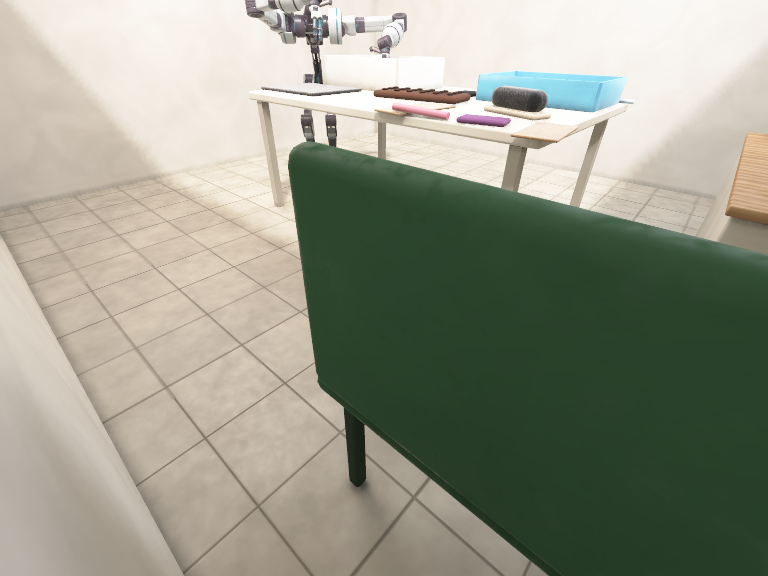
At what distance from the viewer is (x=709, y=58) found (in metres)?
2.656

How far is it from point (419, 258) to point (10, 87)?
352.1 centimetres

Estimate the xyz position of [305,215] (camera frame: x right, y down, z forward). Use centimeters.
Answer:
(-10.6, -9.8, 48.3)

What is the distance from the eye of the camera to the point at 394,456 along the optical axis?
1088mm

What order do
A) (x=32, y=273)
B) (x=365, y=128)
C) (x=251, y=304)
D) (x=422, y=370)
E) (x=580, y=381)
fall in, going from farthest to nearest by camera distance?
(x=365, y=128)
(x=32, y=273)
(x=251, y=304)
(x=422, y=370)
(x=580, y=381)

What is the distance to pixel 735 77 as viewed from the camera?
261.0 cm

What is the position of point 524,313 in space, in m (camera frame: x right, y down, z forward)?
(0.124, 0.023, 0.316)

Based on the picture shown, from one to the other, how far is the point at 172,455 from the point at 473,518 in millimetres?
892

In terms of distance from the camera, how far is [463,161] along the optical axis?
384.5 cm

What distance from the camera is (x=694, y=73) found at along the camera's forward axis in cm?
273.9

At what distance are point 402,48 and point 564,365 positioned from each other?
16.068ft

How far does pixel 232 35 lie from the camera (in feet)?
10.757

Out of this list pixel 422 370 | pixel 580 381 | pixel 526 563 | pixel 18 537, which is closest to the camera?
pixel 18 537

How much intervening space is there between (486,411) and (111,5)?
377.2cm

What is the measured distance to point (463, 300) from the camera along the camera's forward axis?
358mm

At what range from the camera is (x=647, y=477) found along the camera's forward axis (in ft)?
0.992

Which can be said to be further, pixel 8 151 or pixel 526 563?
pixel 8 151

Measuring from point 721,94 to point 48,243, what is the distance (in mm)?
4767

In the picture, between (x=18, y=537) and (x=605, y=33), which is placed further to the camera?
(x=605, y=33)

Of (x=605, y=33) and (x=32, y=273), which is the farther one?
(x=605, y=33)

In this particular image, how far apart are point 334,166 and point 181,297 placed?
1641 millimetres

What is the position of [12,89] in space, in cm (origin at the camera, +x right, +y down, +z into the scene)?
(-251.0, -134.1, 242.1)

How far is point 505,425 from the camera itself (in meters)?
0.392
